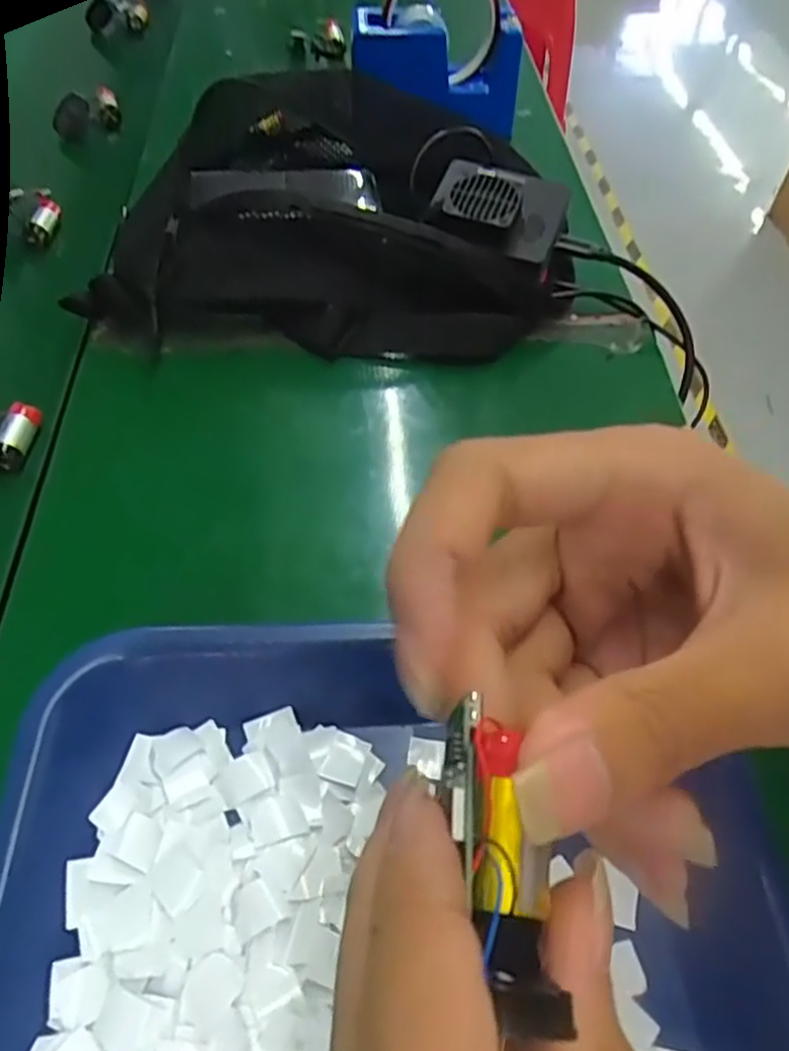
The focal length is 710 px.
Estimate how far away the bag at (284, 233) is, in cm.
43.0
